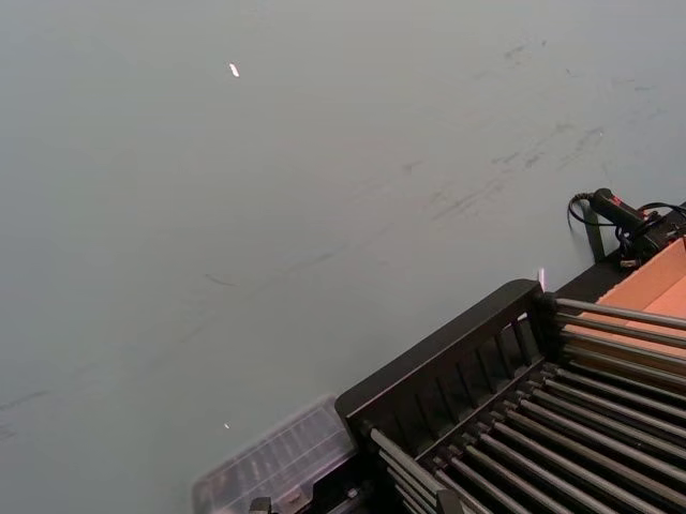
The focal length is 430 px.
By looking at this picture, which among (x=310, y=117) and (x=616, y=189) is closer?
(x=310, y=117)

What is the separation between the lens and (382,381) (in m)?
0.387

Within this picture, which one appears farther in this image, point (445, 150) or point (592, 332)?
point (445, 150)

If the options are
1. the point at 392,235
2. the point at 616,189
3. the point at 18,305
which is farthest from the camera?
the point at 616,189

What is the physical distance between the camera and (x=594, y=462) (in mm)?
304

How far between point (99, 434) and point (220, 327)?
0.147m

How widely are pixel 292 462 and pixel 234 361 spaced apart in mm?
110

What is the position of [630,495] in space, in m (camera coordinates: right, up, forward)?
(0.181, -0.152, 0.268)

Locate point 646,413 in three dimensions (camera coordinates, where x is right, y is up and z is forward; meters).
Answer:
(0.227, -0.119, 0.319)

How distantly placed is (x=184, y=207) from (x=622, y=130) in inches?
21.87

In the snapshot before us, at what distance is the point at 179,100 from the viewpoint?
35.3 cm

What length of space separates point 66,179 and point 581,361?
477mm

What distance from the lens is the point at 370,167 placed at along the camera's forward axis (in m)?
0.428

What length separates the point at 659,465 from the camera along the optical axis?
0.902ft

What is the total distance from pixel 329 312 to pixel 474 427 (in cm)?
17.6

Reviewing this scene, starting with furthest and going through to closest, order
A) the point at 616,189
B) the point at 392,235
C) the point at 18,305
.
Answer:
the point at 616,189 > the point at 392,235 > the point at 18,305

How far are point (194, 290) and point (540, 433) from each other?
32.6 cm

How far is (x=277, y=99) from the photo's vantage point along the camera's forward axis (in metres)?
0.378

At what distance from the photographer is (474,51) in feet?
1.465

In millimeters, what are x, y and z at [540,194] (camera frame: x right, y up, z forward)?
(241, 78, 525)

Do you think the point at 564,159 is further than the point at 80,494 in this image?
Yes

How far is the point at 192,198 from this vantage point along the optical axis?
37.5 centimetres

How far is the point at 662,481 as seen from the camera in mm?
270
